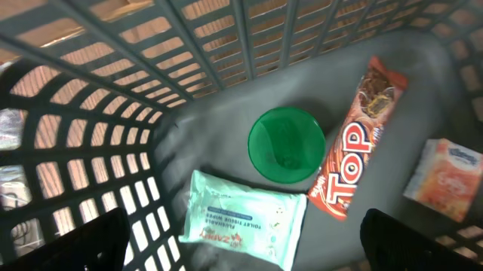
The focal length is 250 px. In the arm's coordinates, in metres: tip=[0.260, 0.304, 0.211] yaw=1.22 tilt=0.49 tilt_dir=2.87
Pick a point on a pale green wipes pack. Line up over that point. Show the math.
Pale green wipes pack: pixel (244, 218)
Spot straight below the gripper: (248, 170)
Error right in the image ≈ -0.004 m
Error up in the image ≈ -0.051 m
Image right, in the arm's axes = (cos(yaw), sin(yaw)) = (cos(1.22), sin(1.22)) = (0.344, 0.939)
Image up, in the arm's axes = (-sin(yaw), cos(yaw)) = (-0.939, 0.344)
Move = error right × image right + error up × image up = -0.004 × (0.344, 0.939) + (-0.051) × (-0.939, 0.344) = (0.047, -0.021) m
Target = tip + move = (0.260, 0.304) + (0.047, -0.021) = (0.307, 0.283) m
Length of the move = √(0.047² + (-0.021)²) = 0.051 m
Lined up before moving (within 0.02 m)? 0.051 ≥ 0.02, so no
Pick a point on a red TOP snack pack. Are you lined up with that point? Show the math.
Red TOP snack pack: pixel (383, 83)
Spot straight below the gripper: (248, 170)
Error right in the image ≈ 0.147 m
Error up in the image ≈ 0.099 m
Image right, in the arm's axes = (cos(yaw), sin(yaw)) = (cos(1.22), sin(1.22)) = (0.344, 0.939)
Image up, in the arm's axes = (-sin(yaw), cos(yaw)) = (-0.939, 0.344)
Move = error right × image right + error up × image up = 0.147 × (0.344, 0.939) + 0.099 × (-0.939, 0.344) = (-0.042, 0.172) m
Target = tip + move = (0.260, 0.304) + (-0.042, 0.172) = (0.218, 0.476) m
Length of the move = √((-0.042)² + 0.172²) = 0.177 m
Lined up (within 0.02 m)? 0.177 ≥ 0.02, so no
